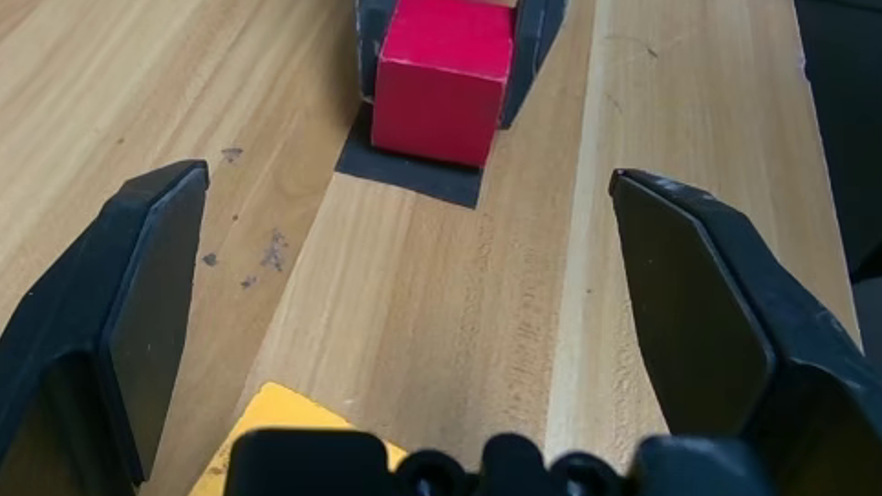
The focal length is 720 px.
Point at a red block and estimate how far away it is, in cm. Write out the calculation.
Position in the image: (445, 57)
Opposite edges: (380, 65), (506, 89)
Size in the image = √((506 − 380)² + (89 − 65)²) = 128 px
Actual size ≈ 3.9 cm
Depth = focal length × actual size ÷ size in the image = 720 × 3.9 ÷ 128 = 21.9 cm
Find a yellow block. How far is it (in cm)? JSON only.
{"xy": [275, 409], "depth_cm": 15.0}
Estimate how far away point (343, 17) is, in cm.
30.2
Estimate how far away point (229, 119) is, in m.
0.26
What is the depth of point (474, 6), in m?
0.25
